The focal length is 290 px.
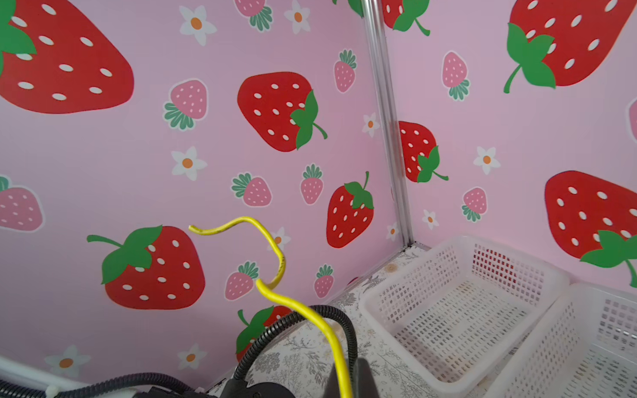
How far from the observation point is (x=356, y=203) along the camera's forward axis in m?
0.842

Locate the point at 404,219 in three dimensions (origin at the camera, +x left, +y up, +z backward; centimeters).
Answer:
(-27.9, -6.1, -90.6)

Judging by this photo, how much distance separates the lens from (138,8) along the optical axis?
0.542m

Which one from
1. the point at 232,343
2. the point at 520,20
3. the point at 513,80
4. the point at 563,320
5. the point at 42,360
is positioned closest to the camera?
the point at 563,320

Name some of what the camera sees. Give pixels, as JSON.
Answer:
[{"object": "yellow cable", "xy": [274, 251]}]

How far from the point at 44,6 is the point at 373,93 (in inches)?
25.05

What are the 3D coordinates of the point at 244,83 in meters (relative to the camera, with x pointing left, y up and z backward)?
(0.151, 0.226, -0.640)

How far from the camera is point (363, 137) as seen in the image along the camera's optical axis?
0.809 m

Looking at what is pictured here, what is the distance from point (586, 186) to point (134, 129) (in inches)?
32.33

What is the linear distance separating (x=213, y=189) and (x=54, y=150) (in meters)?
0.243

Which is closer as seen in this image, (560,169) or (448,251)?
(560,169)

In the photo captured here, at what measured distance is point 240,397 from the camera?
0.761ft

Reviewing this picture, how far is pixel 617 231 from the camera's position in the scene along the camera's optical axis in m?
0.450

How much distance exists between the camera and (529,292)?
563 mm

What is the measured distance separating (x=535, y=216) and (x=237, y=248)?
2.181 ft

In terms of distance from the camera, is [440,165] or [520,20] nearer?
[520,20]

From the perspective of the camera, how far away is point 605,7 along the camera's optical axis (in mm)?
383

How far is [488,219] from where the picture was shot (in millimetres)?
669
